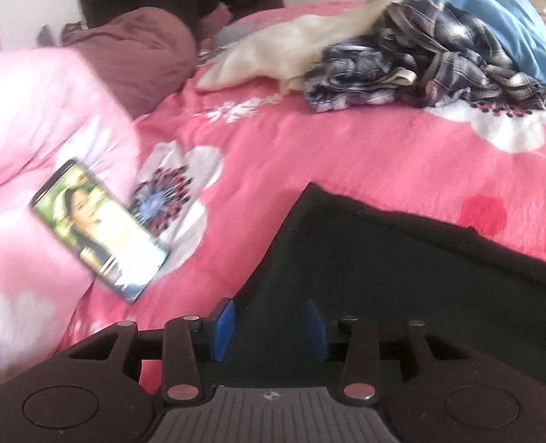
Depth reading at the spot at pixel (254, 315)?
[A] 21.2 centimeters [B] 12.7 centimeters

[A]

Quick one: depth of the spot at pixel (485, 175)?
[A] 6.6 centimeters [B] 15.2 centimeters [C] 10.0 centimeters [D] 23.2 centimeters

[D]

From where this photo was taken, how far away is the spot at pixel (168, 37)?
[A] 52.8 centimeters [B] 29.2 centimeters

[A]

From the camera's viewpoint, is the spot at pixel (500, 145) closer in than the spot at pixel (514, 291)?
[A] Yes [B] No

[B]

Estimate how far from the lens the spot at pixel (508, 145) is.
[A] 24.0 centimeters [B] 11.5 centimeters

[A]

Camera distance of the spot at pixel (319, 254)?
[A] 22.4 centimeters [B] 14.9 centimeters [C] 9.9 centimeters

[A]

